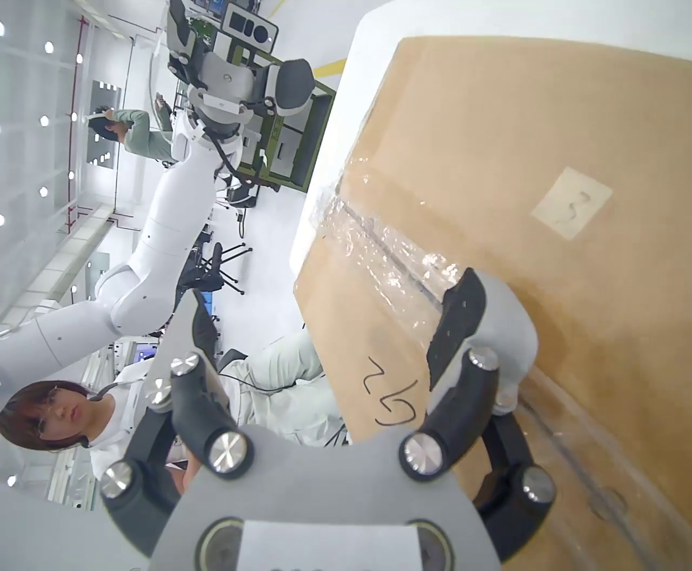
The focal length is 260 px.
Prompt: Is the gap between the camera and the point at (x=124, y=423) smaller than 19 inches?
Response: No.

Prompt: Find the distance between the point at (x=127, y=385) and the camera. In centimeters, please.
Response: About 81.5 centimeters.

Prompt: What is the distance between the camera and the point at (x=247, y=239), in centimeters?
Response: About 329.7 centimeters.

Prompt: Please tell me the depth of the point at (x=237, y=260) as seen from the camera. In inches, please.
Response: About 141.7 inches.

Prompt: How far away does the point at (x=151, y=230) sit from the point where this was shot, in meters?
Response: About 0.391 meters.

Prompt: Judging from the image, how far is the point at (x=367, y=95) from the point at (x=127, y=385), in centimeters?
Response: About 107.3 centimeters.

